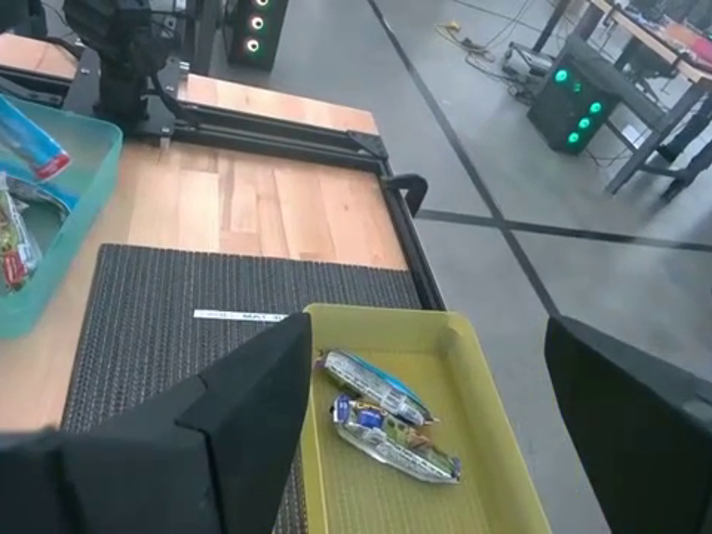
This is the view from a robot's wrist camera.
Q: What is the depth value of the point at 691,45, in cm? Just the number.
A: 292.0
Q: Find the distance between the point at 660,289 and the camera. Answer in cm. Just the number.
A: 246.2
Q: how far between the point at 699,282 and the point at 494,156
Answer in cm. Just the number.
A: 141.0
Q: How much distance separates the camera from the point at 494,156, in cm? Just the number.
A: 293.7
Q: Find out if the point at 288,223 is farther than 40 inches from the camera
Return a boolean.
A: false
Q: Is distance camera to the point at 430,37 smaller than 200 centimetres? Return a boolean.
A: false
